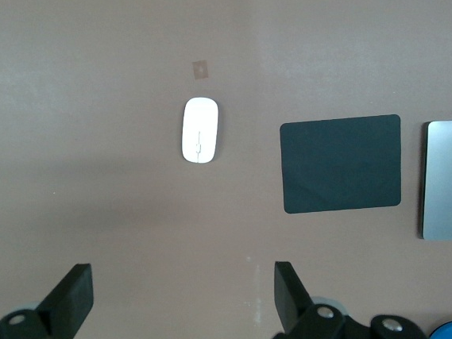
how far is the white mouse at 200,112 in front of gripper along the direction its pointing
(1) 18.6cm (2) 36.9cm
2
